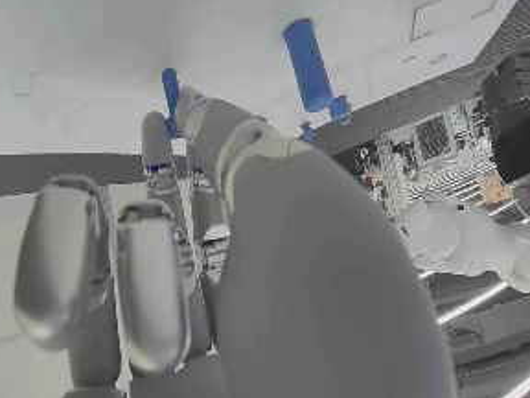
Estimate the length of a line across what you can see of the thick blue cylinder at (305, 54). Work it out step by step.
Physical span ≈ 3.9 cm
Edges: (296, 23), (321, 109)
Span in the image = √((321 − 296)² + (109 − 23)²) = 90 px
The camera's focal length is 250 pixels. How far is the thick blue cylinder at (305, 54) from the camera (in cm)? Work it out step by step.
Distance = focal length × physical span ÷ span in the image = 250 × 3.9 ÷ 90 = 10.8 cm
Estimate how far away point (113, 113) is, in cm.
15.2
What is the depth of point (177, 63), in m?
0.123
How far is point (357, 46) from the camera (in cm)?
15.5
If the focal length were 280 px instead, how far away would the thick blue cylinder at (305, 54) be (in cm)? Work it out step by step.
Distance = focal length × physical span ÷ span in the image = 280 × 3.9 ÷ 90 = 12.1 cm
